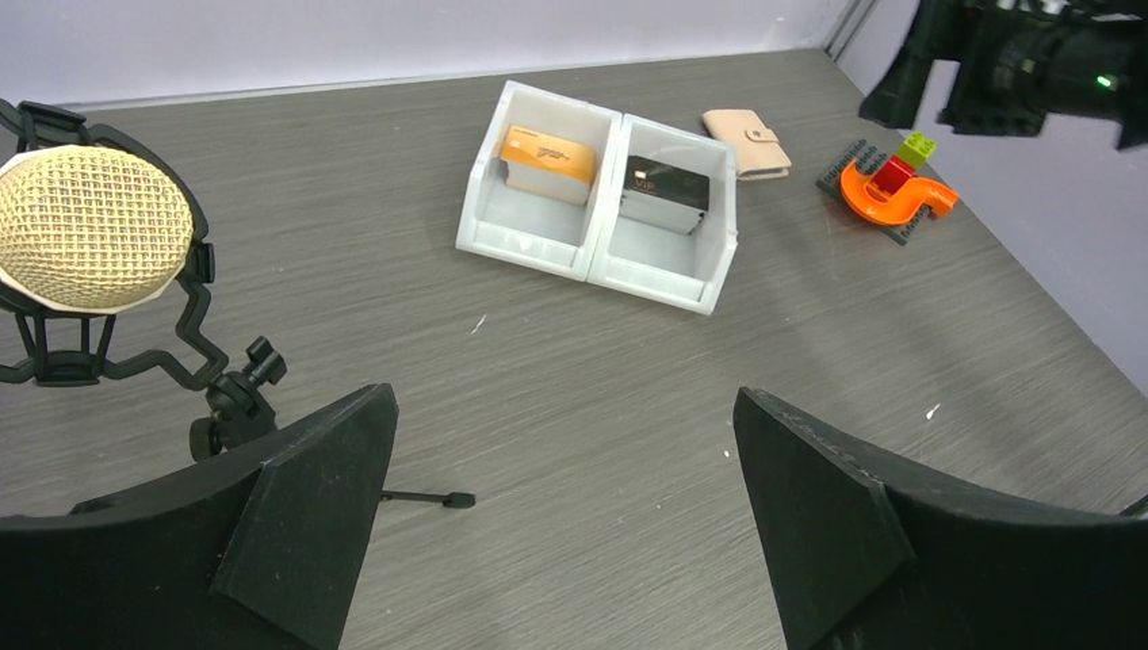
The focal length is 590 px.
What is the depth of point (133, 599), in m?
0.061
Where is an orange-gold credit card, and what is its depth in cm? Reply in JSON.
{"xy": [536, 149], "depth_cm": 59.4}
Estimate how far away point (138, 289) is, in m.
0.171
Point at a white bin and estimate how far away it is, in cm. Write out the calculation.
Pixel: (508, 237)
Endpoints: (475, 162), (616, 201)
Span in pixels = √((616 − 475)² + (201 − 162)²) = 146 px
True span ≈ 12.8 cm
Distance = focal length × true span ÷ span in pixels = 590 × 12.8 ÷ 146 = 51.7 cm
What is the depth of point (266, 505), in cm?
8.7
